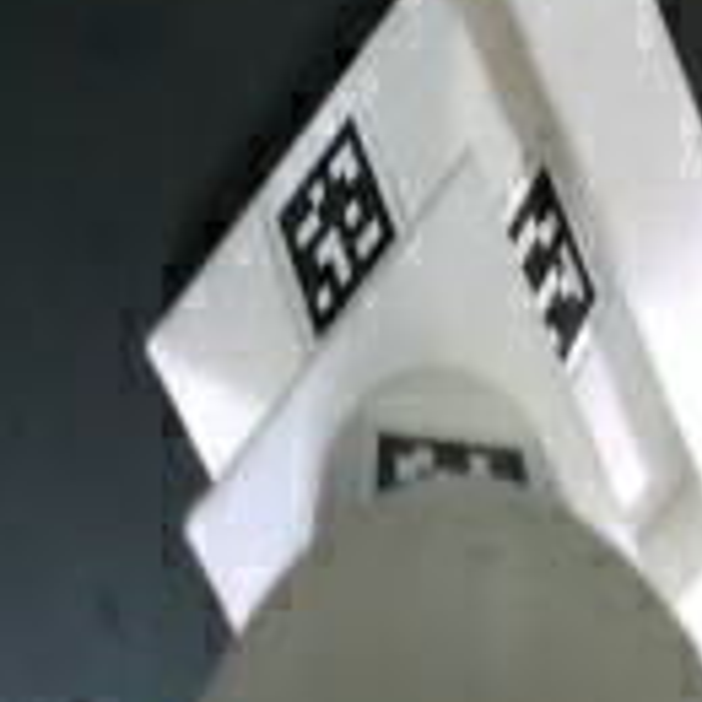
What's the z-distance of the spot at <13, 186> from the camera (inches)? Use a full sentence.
The estimated depth of the spot at <13, 186> from the camera is 7.7 in.
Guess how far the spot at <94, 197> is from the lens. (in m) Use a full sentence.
The depth of the spot at <94, 197> is 0.194 m.
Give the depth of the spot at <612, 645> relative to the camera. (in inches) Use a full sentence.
The spot at <612, 645> sits 2.9 in from the camera.
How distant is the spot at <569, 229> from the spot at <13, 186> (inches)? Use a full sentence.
The vector from the spot at <13, 186> to the spot at <569, 229> has a length of 4.8 in.
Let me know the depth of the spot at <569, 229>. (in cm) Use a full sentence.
The camera sees the spot at <569, 229> at a depth of 17.7 cm.
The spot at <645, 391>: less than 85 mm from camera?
no
